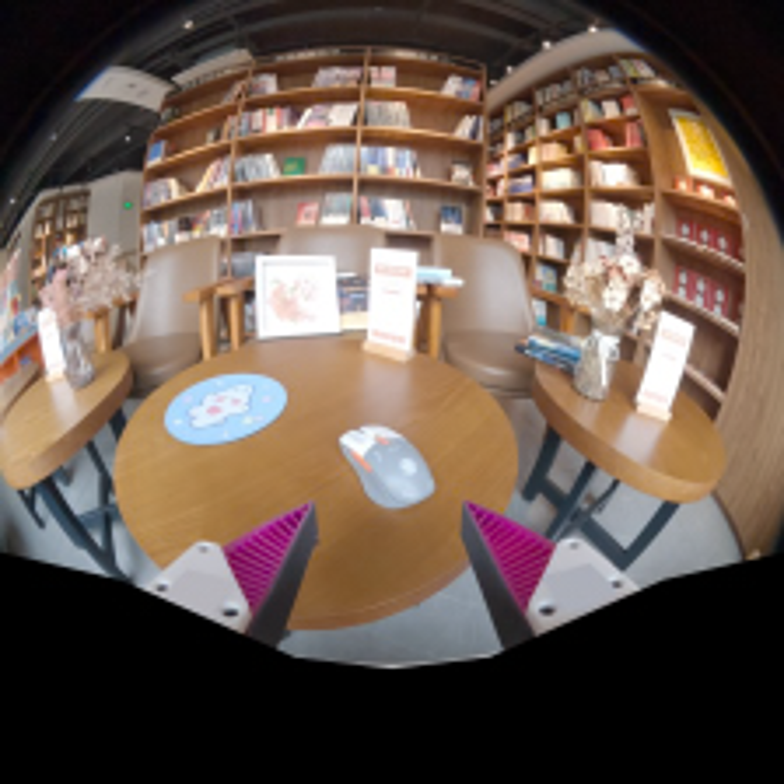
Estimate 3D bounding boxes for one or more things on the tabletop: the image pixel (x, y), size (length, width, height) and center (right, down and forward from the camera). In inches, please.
- gray computer mouse: [390, 470], [4.1, 2.2, 1.6], [-0.3, 3.0, 12.3] in

